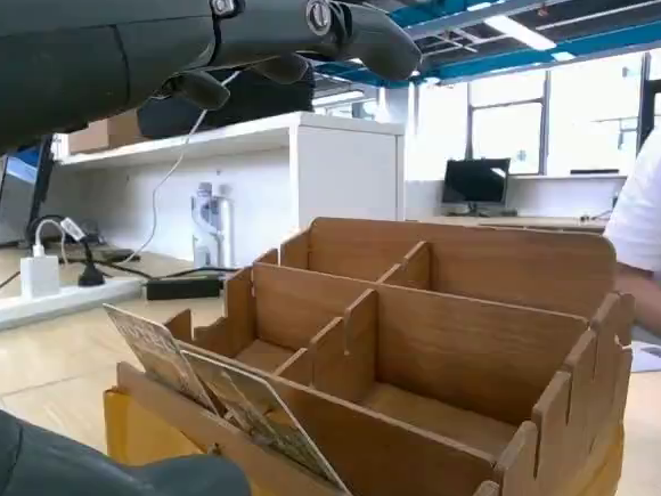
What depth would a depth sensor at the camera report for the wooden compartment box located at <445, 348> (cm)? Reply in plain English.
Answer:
The wooden compartment box located at <445, 348> is at a depth of 22.2 cm.
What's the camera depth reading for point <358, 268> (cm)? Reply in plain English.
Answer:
The range from the camera to point <358, 268> is 30.6 cm.
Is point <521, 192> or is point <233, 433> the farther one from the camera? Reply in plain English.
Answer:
Depth comparison of point <521, 192> and point <233, 433>: the farther is point <521, 192>.
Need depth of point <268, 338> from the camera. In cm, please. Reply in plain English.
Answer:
The range from the camera to point <268, 338> is 30.2 cm.
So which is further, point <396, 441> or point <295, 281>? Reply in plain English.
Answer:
Of point <396, 441> and point <295, 281>, the one farther from the camera is point <295, 281>.
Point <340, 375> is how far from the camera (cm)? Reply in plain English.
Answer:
Looking through the camera, point <340, 375> is about 22.7 cm away.
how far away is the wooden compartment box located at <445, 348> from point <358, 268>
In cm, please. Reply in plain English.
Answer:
Point <358, 268> and the wooden compartment box located at <445, 348> sit about 9.6 cm from each other.
